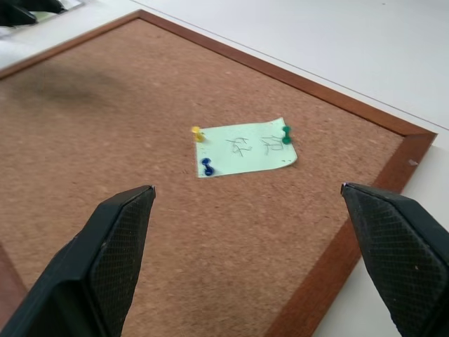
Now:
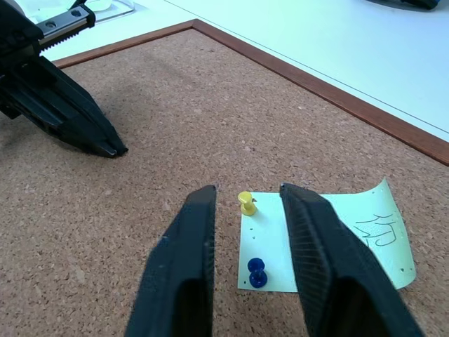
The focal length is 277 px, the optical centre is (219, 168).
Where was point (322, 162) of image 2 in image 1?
[243, 106]
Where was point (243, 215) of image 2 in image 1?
[197, 142]
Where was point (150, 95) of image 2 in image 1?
[117, 77]
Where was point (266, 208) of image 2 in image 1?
[211, 136]
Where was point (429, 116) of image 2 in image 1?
[313, 68]
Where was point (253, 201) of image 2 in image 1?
[202, 133]
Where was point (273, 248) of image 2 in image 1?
[216, 156]
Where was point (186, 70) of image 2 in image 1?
[142, 54]
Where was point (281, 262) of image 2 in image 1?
[221, 161]
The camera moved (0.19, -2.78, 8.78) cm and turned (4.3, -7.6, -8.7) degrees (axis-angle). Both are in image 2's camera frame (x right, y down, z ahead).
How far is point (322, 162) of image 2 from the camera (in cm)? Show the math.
Match in image 1: (243, 106)
Lens distortion: small
With the camera's turn undone = (243, 106) rotated by (-4.3, 7.6, 8.7) degrees = (288, 133)
Shift in x = 288 - 322 = -34 px
Pixels from centre = 288 - 219 = 69 px
Depth = (focal length * move right - pixels from centre * move ahead) / shift = (277 * 0.19 - 69 * 8.78) / (-34) = (52.63 - 605.82) / (-34) = -553.19 / (-34) = 16.3 cm
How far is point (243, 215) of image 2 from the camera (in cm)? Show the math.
Match in image 1: (197, 142)
Lens distortion: small
With the camera's turn undone = (197, 142) rotated by (-4.3, 7.6, 8.7) degrees = (236, 163)
Shift in y = 163 - 215 = -52 px
Pixels from centre = 163 - 168 = -5 px
Depth = (focal length * move down - pixels from centre * move ahead) / shift = (277 * (-2.78) - (-5) * 8.78) / (-52) = (-770.06 - (-43.9)) / (-52) = -726.16 / (-52) = 14.0 cm
